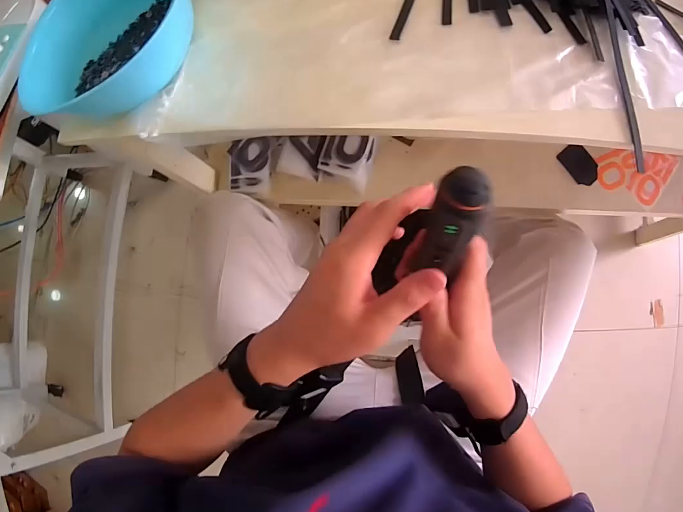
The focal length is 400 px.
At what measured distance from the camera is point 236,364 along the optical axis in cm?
30.2

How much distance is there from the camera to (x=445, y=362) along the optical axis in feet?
0.964

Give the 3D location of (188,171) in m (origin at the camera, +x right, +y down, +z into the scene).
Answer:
(-0.260, -0.138, 0.632)

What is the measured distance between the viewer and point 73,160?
3.320 feet

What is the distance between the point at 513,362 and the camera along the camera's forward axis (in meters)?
0.472

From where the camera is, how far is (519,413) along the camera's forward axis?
0.320 m

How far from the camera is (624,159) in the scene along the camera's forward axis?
0.612m

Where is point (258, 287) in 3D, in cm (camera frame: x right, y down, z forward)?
(-11.8, 4.6, 55.8)

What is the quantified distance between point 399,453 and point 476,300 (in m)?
0.154

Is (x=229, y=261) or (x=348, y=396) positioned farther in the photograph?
(x=229, y=261)

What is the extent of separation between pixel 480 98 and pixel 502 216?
476mm

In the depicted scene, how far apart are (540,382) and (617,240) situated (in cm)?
74.5

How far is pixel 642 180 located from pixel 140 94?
0.809m

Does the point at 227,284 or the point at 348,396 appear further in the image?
the point at 227,284

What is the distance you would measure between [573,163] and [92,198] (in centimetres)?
145.3

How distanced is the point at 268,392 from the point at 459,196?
0.683 feet

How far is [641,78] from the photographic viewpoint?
0.285 m

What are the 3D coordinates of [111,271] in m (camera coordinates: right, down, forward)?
(-0.637, 0.059, 0.978)

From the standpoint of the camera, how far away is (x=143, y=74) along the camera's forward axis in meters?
0.304

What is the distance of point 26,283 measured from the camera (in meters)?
1.051
